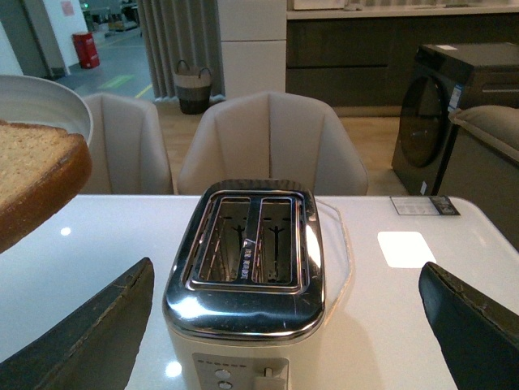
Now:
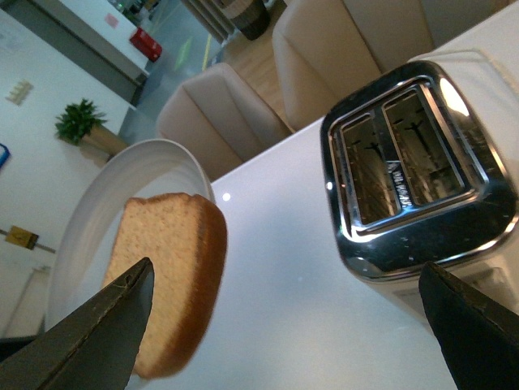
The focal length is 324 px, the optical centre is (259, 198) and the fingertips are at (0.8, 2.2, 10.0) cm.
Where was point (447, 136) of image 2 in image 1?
[297, 243]
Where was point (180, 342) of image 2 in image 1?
out of view
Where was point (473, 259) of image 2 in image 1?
[271, 341]
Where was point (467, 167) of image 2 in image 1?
[300, 270]
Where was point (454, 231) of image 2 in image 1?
[269, 311]
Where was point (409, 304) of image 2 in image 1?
[200, 376]
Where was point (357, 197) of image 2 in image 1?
[205, 257]
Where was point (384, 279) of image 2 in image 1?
[192, 334]
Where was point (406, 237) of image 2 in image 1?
[230, 302]
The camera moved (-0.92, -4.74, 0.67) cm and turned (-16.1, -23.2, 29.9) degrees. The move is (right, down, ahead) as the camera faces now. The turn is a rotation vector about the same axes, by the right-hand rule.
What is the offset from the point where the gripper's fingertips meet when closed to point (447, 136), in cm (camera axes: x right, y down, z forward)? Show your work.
Match in image 1: (297, 243)
Lens distortion: small
With the camera's turn undone = (297, 243) rotated by (16.1, 23.2, -29.9) degrees = (436, 87)
Disparity in y = 87 − 136 = -49 px
Pixels from centre = 87 − 198 = -111 px
Depth = (focal length × move down − pixels from centre × move ahead) / disparity = (324 × (-4.74) − (-111) × 0.67) / (-49) = (-1535.76 − (-74.37)) / (-49) = -1461.39 / (-49) = 29.8 cm
Right of the camera ≈ 17.5 cm
Down from the camera ≈ -5.9 cm
From the fingertips = (right, down, depth) − fingertips = (17.5, -5.9, 29.8) − (0.8, 2.2, 10.0) = (16.7, -8.1, 19.8) cm
If I closed now, would that point be between the fingertips? no
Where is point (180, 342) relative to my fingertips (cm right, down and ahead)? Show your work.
Match in image 1: out of view, so can't triangulate
Estimated depth ≈ 15.8 cm
Right of the camera = (x − centre x) × depth / focal length = (180 − 259) × 15.8 / 324 = -3.9 cm
Down from the camera = (y − centre y) × depth / focal length = (342 − 198) × 15.8 / 324 = 7.0 cm
From the fingertips = (right, down, depth) − fingertips = (-3.9, 7.0, 15.8) − (0.8, 2.2, 10.0) = (-4.7, 4.8, 5.8) cm
If I closed now, would that point be between the fingertips? no
